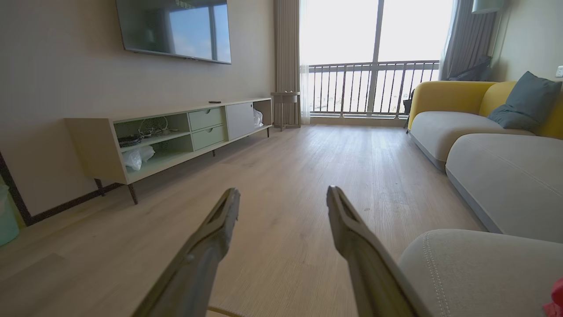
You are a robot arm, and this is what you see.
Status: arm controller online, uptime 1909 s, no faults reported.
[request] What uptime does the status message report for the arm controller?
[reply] The reported uptime is 1909 s.
[request] Tell me the distance from the viewpoint to pixel (x=339, y=13). A rough figure will do. Answer in a sentence.
[reply] The distance between the lens and pixel (x=339, y=13) is 3.3 m.
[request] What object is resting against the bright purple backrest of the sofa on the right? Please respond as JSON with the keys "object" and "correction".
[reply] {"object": "a dark blue-grey cushion", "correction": "The backrest of the sofa is yellow, not purple."}
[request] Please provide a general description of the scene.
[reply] The photo shows a bright living room with a light wood-look floor, viewed from a low position. A long, low cabinet stands along the left wall beneath a mounted screen, and a sofa occupies the right side. A large window with a railing and curtains is at the far end.
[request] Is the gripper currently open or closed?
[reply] The gripper is open.
